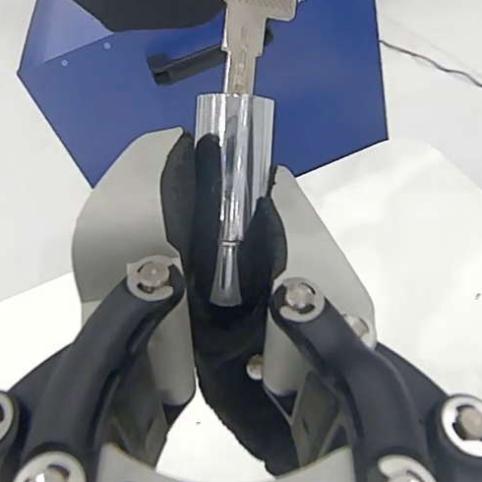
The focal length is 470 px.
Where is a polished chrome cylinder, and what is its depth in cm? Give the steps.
Position in the image: (242, 121)
Edges: (226, 305), (235, 95)
Size in pixels = sqrt((235 - 226)^2 + (305 - 95)^2) = 210 px
Actual size: about 4.8 cm
Depth = focal length * actual size / size in pixels = 470 * 4.8 / 210 = 10.7 cm
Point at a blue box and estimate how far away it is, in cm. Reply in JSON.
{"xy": [93, 85], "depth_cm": 52.7}
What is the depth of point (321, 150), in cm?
64.0
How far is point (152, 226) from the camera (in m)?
0.093
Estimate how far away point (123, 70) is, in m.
0.525
